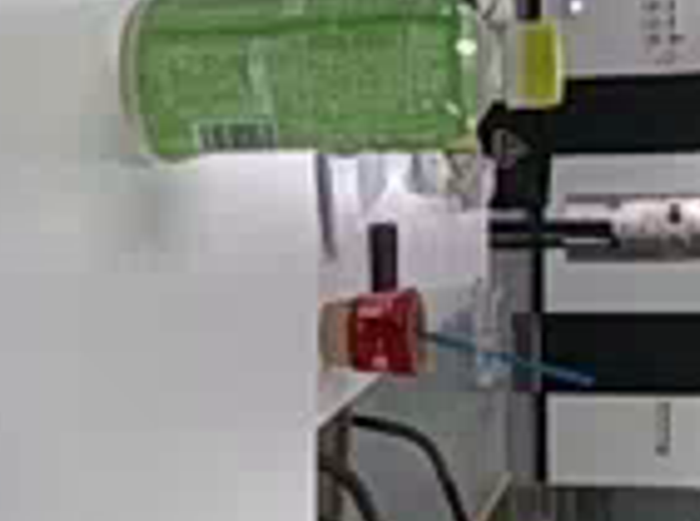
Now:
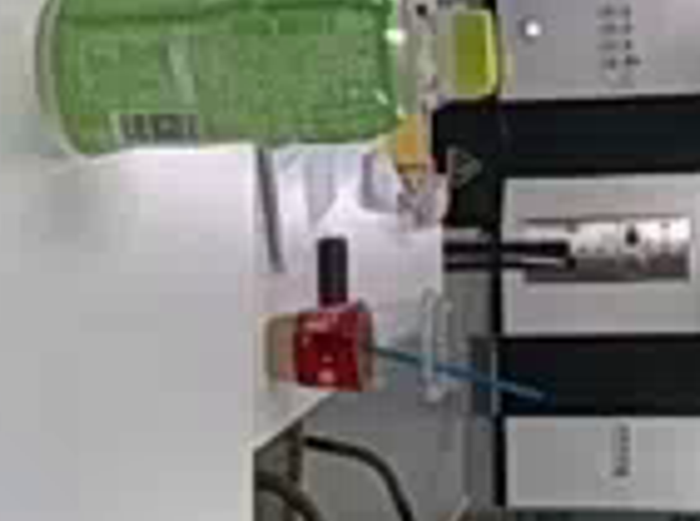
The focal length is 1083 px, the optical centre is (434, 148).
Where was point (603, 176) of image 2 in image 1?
[644, 154]
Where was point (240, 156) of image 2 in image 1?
[310, 156]
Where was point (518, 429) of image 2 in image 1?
[559, 406]
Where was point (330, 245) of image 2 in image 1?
[380, 230]
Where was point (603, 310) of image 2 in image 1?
[644, 288]
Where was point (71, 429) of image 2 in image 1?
[154, 425]
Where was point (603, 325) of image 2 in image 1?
[644, 303]
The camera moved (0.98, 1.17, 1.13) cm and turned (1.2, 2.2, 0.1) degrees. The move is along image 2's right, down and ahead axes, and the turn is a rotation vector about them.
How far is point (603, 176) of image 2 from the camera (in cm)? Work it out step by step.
Match in image 1: (644, 154)
Lens distortion: small
Without the rotation = (644, 154) rotated by (-1.2, -2.2, -0.1) degrees = (601, 176)
Parallax in x = 601 - 603 = -2 px, too small to triangulate
Depth ≈ 1031.7 cm
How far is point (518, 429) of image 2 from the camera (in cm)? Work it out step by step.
Match in image 1: (559, 406)
Lens distortion: small
Without the rotation = (559, 406) rotated by (-1.2, -2.2, -0.1) degrees = (518, 429)
Parallax in x = 518 - 518 = 0 px, too small to triangulate
Depth ≈ 1021.3 cm
